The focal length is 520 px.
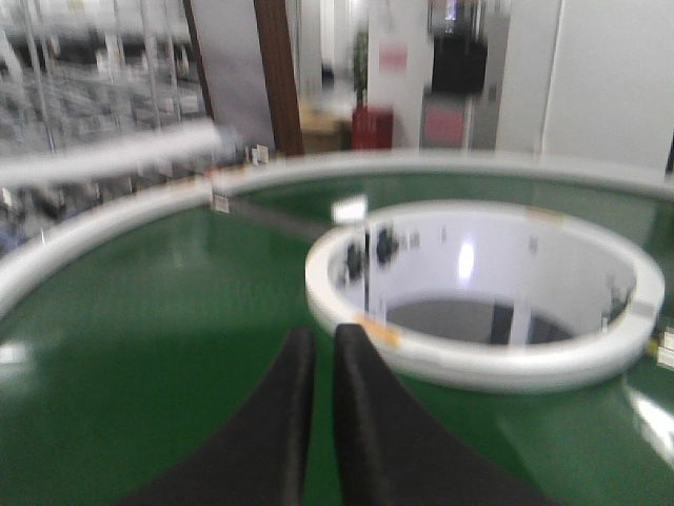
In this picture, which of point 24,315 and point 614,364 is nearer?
point 614,364

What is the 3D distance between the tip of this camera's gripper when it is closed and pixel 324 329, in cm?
69.3

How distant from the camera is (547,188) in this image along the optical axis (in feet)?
4.91

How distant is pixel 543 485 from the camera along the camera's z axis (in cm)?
53.8

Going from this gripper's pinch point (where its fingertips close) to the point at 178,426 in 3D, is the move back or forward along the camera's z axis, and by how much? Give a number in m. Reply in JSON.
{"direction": "forward", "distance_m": 0.500}

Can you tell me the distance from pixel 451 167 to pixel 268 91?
0.76 metres

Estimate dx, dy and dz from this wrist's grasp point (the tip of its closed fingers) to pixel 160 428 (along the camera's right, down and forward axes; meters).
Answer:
(-0.191, 0.205, 0.496)

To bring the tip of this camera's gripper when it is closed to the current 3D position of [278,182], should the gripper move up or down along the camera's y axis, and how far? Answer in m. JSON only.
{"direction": "up", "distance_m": 0.170}

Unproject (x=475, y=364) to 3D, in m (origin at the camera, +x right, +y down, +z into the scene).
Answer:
(0.194, 0.172, 0.663)

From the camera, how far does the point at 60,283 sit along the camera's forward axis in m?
0.96

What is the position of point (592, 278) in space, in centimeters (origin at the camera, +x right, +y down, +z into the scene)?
(52.1, 9.6, 101.2)

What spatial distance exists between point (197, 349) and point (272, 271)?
26.6 centimetres

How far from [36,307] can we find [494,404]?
73.3 cm

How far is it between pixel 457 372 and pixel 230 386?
0.30 metres

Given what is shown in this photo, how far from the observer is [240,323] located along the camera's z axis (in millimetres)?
827

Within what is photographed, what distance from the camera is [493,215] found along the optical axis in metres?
1.18

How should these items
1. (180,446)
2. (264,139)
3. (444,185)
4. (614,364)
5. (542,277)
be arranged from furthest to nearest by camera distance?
(264,139) > (444,185) > (542,277) > (614,364) > (180,446)

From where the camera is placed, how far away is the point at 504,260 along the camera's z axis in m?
1.19

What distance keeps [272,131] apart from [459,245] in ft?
3.57

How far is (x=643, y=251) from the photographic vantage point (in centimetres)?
107.9

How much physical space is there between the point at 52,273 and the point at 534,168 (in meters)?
1.35

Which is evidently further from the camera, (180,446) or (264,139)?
(264,139)

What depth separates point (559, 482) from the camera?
54.0 cm

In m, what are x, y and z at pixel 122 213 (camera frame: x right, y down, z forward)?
(-0.462, -0.036, 1.207)

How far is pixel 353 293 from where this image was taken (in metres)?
1.09

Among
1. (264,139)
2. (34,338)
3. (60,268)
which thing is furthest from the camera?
(264,139)

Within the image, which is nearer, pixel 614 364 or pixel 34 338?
pixel 614 364
